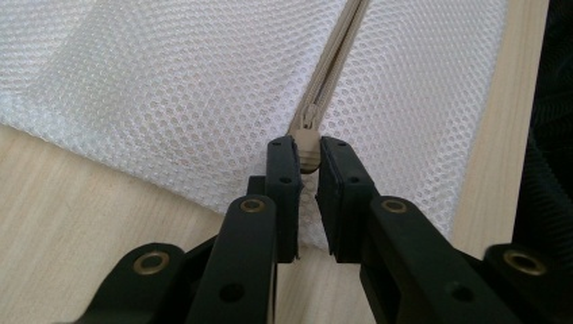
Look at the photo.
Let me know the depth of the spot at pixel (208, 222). ~12.6 cm.
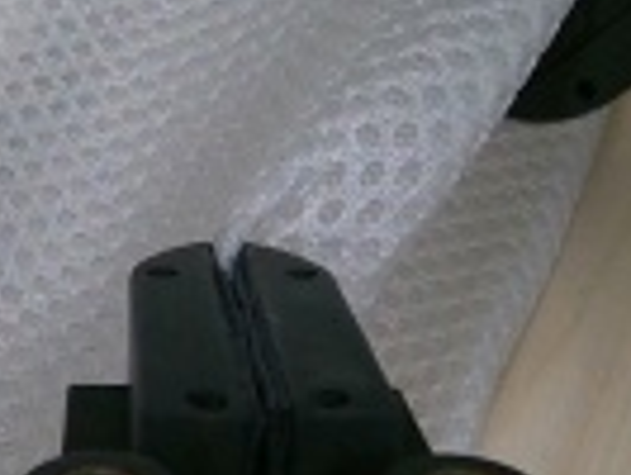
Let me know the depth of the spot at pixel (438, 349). ~13.6 cm.
